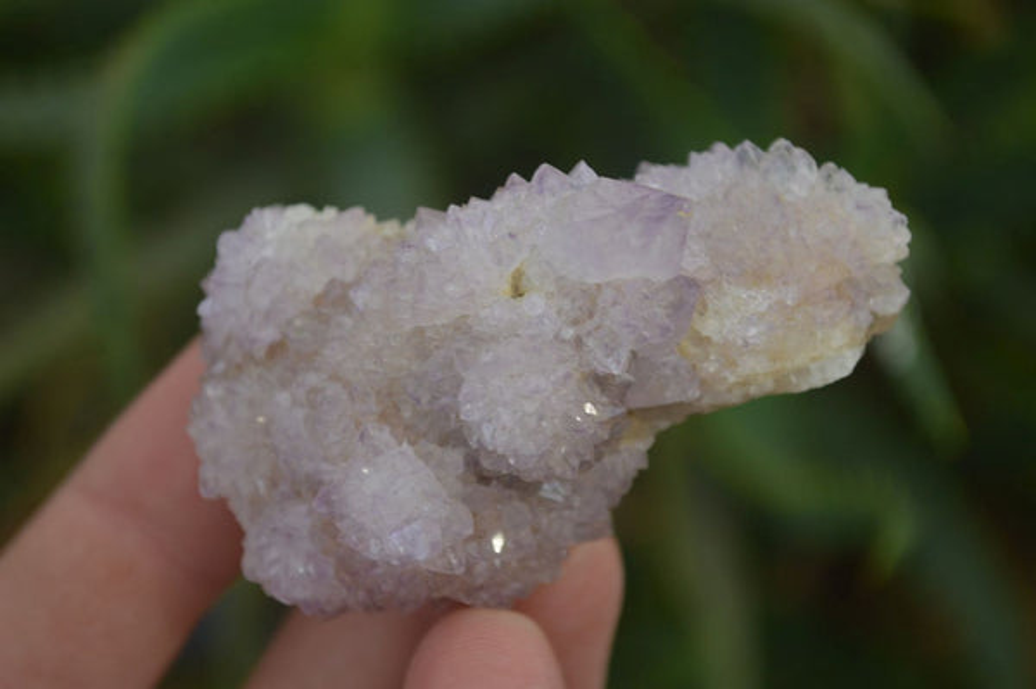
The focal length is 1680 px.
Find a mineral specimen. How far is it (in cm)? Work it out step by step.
Position in the image: (511, 360)
Edges: (201, 479), (900, 214)
Apparent size = sqrt((900 - 201)^2 + (479 - 214)^2) = 748 px
Real size ≈ 7.0 cm
Distance from the camera = focal length * real size / apparent size = 1680 * 7.0 / 748 = 15.7 cm
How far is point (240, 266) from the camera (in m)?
0.170
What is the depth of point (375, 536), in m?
0.152
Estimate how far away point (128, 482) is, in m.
0.190
